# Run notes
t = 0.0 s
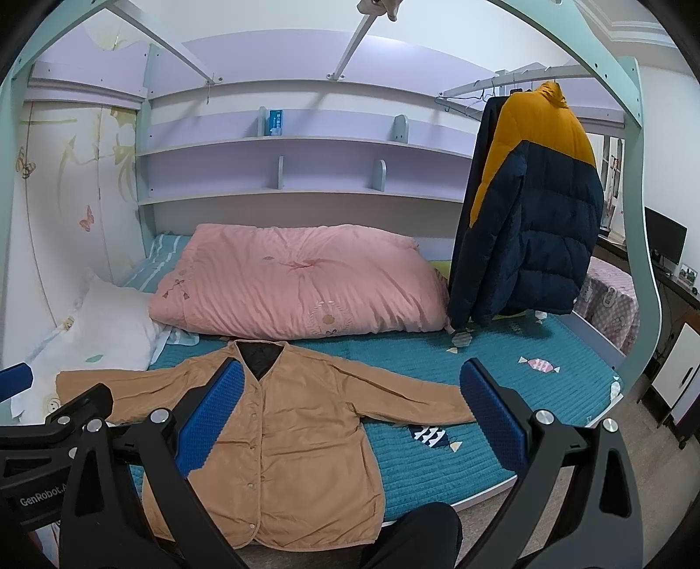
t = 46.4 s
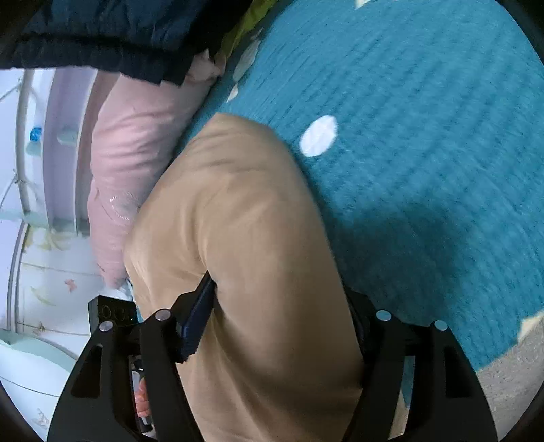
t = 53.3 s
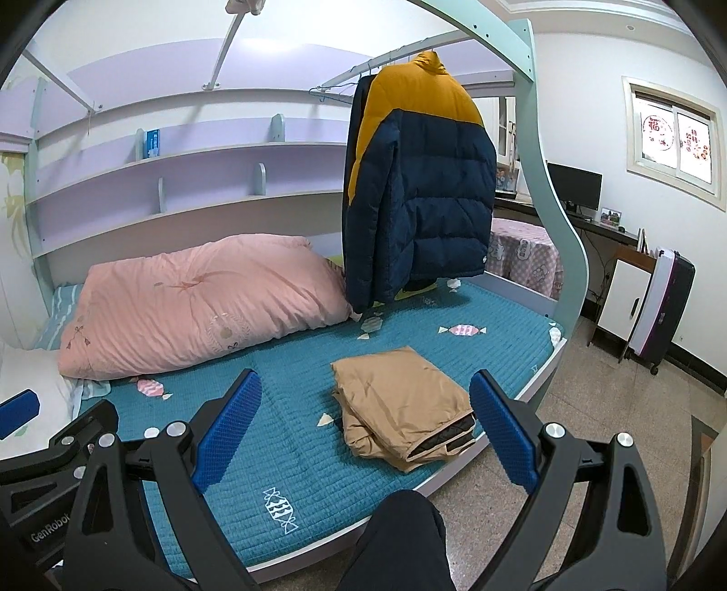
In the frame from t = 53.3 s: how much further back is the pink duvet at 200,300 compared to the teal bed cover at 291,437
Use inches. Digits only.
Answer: 6.9
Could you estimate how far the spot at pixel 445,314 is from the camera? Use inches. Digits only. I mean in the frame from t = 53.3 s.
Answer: 38.7
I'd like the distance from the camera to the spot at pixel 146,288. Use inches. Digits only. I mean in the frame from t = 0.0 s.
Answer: 33.5
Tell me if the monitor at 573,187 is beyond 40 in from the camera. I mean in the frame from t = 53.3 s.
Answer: Yes
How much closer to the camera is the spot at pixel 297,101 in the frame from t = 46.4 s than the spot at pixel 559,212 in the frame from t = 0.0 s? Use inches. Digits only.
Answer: 17.8
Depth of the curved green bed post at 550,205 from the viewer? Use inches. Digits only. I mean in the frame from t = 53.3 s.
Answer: 32.0
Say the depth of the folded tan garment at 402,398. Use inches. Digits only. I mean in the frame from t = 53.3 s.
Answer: 20.5
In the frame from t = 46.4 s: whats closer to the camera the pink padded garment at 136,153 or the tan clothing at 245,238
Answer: tan clothing
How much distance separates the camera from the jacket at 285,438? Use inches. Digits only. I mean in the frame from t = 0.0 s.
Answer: 20.1
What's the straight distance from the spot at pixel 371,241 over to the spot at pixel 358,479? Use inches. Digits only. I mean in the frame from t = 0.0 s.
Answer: 30.3
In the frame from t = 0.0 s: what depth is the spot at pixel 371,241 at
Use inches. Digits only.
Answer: 38.6
